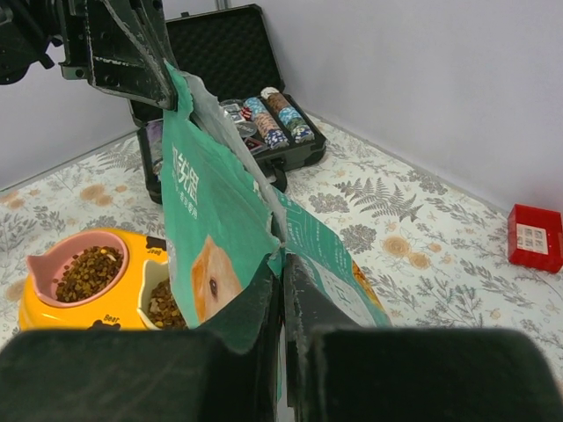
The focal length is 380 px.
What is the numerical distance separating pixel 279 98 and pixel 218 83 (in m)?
0.140

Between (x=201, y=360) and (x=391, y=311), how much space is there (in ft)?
1.686

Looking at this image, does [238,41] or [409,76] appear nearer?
[409,76]

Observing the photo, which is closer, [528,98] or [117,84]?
[117,84]

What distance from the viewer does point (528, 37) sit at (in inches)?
19.34

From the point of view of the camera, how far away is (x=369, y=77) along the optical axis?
72.3cm

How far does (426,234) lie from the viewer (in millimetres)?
601

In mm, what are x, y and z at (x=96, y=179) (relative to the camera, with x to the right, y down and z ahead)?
(-367, -62, 754)

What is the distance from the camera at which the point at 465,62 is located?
0.569 m

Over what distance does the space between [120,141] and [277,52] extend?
0.411 metres

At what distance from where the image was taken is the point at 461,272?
21.43 inches

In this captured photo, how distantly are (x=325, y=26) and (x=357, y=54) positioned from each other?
88mm

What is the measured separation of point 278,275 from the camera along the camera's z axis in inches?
4.74

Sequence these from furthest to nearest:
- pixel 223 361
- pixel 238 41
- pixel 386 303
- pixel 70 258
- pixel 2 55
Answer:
pixel 238 41 → pixel 70 258 → pixel 386 303 → pixel 2 55 → pixel 223 361

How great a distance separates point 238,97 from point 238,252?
71.1 cm

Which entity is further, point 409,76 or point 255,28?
point 255,28

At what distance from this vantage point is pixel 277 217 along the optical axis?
0.481 ft

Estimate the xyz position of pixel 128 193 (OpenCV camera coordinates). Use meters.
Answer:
(-0.286, -0.032, 0.715)

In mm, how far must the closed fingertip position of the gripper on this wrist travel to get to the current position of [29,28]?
328

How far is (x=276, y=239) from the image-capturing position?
0.471ft

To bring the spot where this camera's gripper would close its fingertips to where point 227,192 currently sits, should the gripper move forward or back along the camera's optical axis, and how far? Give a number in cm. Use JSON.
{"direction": "forward", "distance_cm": 3.7}

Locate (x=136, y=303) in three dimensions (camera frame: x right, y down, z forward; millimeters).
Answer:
(-185, 119, 486)

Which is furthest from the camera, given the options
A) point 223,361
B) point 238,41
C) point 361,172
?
point 238,41

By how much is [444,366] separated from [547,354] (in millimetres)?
548

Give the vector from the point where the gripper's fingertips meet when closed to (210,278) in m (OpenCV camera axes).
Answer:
(-0.043, 0.020, 0.079)

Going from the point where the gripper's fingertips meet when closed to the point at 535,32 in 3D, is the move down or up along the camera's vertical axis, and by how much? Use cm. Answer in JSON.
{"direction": "up", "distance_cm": 25.0}

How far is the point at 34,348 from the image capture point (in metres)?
0.033
